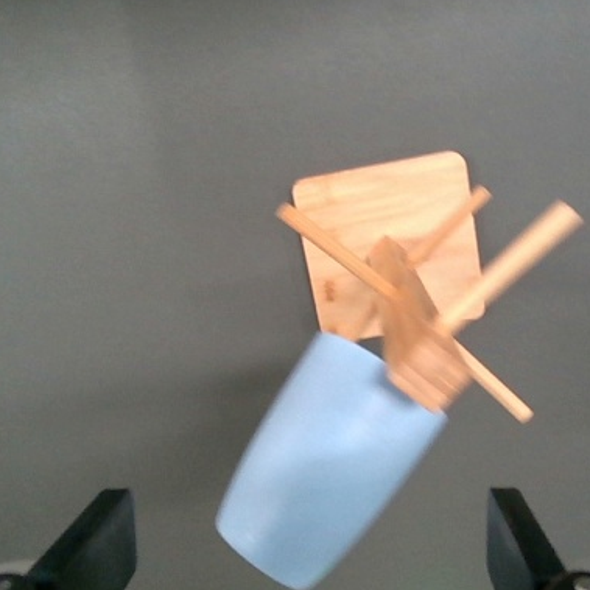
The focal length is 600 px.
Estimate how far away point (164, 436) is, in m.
0.630
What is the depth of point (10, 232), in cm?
58.5
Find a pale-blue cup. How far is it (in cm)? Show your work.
Pixel: (343, 438)
Edge pixels: (250, 563), (385, 372)
Size in the image = √((385 - 250)² + (563 - 372)²) = 234 px
True size ≈ 10.5 cm
Distance = focal length · true size / size in the image = 600 · 10.5 / 234 = 26.9 cm
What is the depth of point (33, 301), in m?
0.599
